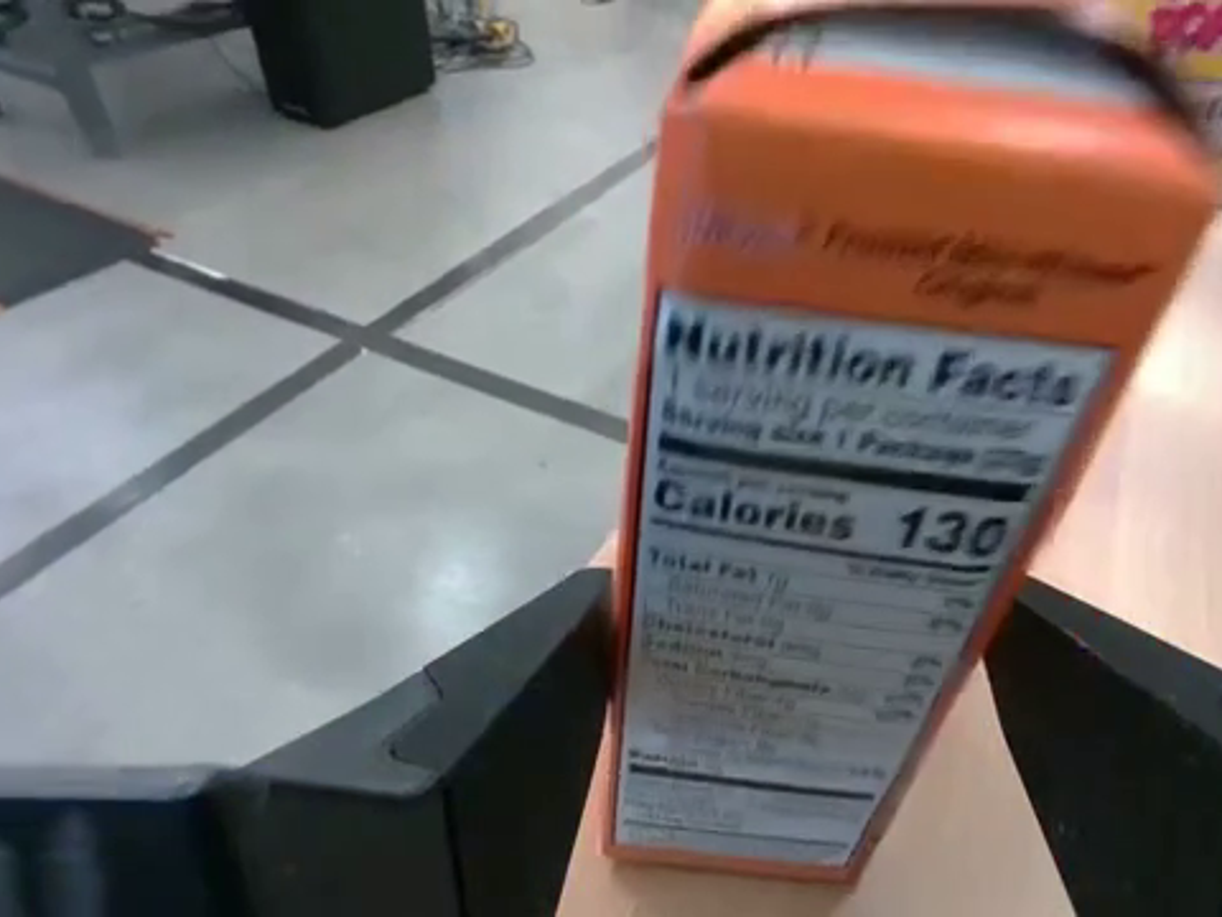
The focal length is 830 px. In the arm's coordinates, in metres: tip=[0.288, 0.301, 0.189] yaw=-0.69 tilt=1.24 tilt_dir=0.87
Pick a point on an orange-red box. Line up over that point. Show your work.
Orange-red box: at (856, 510)
Going straight down, the gripper lands at: (810, 609)
Offset right in the picture: about 0.001 m
Offset up in the picture: about -0.016 m, after correcting for the viewing angle (in raw pixels, the point is above the landing spot)
Picture right, in the arm's axes = (cos(yaw), sin(yaw)) = (cos(-0.69), sin(-0.69)) = (0.771, -0.637)
Picture up, in the arm's axes = (-sin(yaw), cos(yaw)) = (0.637, 0.771)
Move = offset right * picture right + offset up * picture up = 0.001 * (0.771, -0.637) + (-0.016) * (0.637, 0.771) = (-0.009, -0.013) m
New position = tip + move = (0.288, 0.301) + (-0.009, -0.013) = (0.279, 0.288) m
Distance to move = sqrt((-0.009)^2 + (-0.013)^2) = 0.016 m
Lined up to begin with (within 0.02 m)? 0.016 < 0.02, so yes
